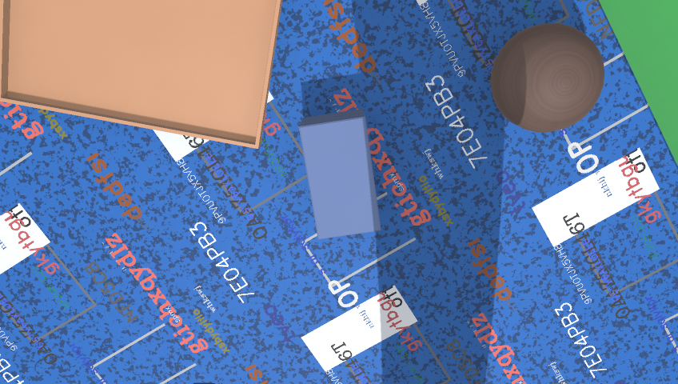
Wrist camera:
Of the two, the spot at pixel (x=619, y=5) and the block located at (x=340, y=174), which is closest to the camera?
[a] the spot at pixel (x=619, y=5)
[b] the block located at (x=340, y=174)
[b]
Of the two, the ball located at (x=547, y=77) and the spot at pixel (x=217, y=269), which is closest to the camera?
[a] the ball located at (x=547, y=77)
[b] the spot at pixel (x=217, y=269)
[a]
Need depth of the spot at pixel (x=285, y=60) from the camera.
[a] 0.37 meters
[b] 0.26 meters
[a]
